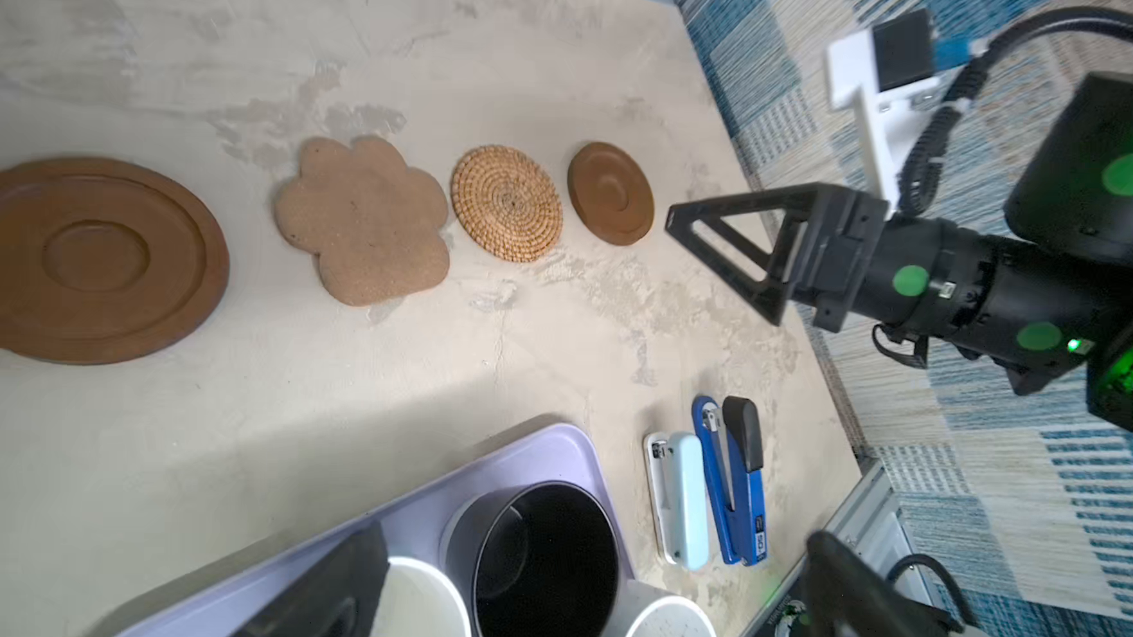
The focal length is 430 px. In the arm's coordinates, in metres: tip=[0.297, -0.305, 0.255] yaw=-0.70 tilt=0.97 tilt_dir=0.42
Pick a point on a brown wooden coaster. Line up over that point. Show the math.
Brown wooden coaster: pixel (113, 248)
Where the gripper would land: (391, 515)
Offset right in the image ~ -0.167 m
Offset up in the image ~ 0.134 m
Image right, in the arm's axes = (cos(yaw), sin(yaw)) = (cos(-0.70), sin(-0.70)) = (0.765, -0.644)
Image up, in the arm's axes = (-sin(yaw), cos(yaw)) = (0.644, 0.765)
Move = offset right * image right + offset up * image up = -0.167 * (0.765, -0.644) + 0.134 * (0.644, 0.765) = (-0.041, 0.210) m
Target = tip + move = (0.297, -0.305) + (-0.041, 0.210) = (0.256, -0.095) m
Distance to move = sqrt((-0.041)**2 + 0.210**2) = 0.214 m
Lined up before moving (within 0.02 m)? 0.214 >= 0.02, so no
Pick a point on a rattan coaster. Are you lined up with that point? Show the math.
Rattan coaster: pixel (508, 205)
Where the gripper would land: (391, 515)
Offset right in the image ~ 0.061 m
Offset up in the image ~ 0.240 m
Image right, in the arm's axes = (cos(yaw), sin(yaw)) = (cos(-0.70), sin(-0.70)) = (0.765, -0.644)
Image up, in the arm's axes = (-sin(yaw), cos(yaw)) = (0.644, 0.765)
Move = offset right * image right + offset up * image up = 0.061 * (0.765, -0.644) + 0.240 * (0.644, 0.765) = (0.201, 0.144) m
Target = tip + move = (0.297, -0.305) + (0.201, 0.144) = (0.498, -0.161) m
Distance to move = sqrt(0.201**2 + 0.144**2) = 0.247 m
Lined up (within 0.02 m)? 0.247 >= 0.02, so no
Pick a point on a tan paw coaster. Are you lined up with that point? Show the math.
Tan paw coaster: pixel (362, 207)
Where the gripper would land: (391, 515)
Offset right in the image ~ -0.052 m
Offset up in the image ~ 0.198 m
Image right, in the arm's axes = (cos(yaw), sin(yaw)) = (cos(-0.70), sin(-0.70)) = (0.765, -0.644)
Image up, in the arm's axes = (-sin(yaw), cos(yaw)) = (0.644, 0.765)
Move = offset right * image right + offset up * image up = -0.052 * (0.765, -0.644) + 0.198 * (0.644, 0.765) = (0.088, 0.185) m
Target = tip + move = (0.297, -0.305) + (0.088, 0.185) = (0.385, -0.120) m
Distance to move = sqrt(0.088**2 + 0.185**2) = 0.205 m
Lined up (within 0.02 m)? 0.205 >= 0.02, so no
